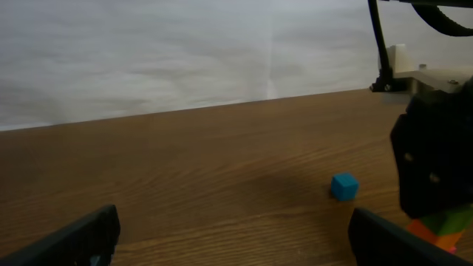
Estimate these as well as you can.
[INFO] tool tip to the small blue cube along axis (metres): 0.201
[INFO] L/R offset to the small blue cube (metres): right by 0.143
